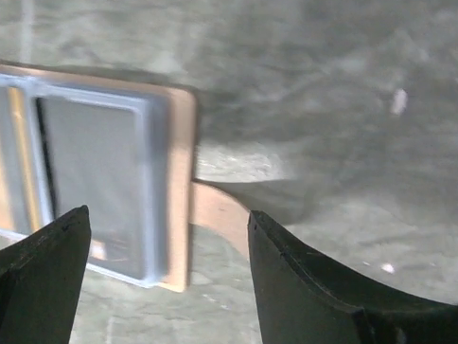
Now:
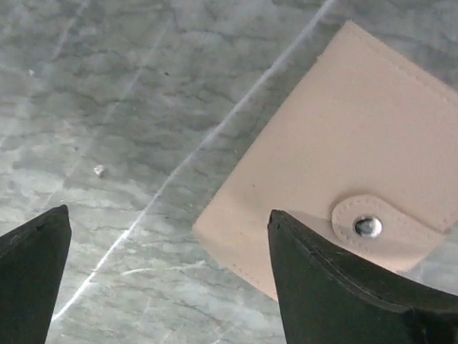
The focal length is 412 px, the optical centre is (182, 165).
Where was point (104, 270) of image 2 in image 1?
hidden
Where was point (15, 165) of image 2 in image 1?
out of view
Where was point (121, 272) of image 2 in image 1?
hidden
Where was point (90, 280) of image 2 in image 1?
hidden
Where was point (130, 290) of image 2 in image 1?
hidden
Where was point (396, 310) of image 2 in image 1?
on the gripper
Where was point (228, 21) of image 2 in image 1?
out of view
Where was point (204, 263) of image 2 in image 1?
hidden
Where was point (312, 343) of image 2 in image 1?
on the gripper
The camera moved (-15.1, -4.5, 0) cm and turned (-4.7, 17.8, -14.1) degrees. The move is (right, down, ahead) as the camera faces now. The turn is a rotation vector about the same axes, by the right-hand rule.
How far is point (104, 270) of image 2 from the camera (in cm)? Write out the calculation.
Same point in image 1: hidden, so can't triangulate
Depth by eye ≈ 21.9 cm
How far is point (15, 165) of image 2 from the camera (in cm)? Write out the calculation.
Same point in image 1: out of view, so can't triangulate
Depth by eye ≈ 20.4 cm
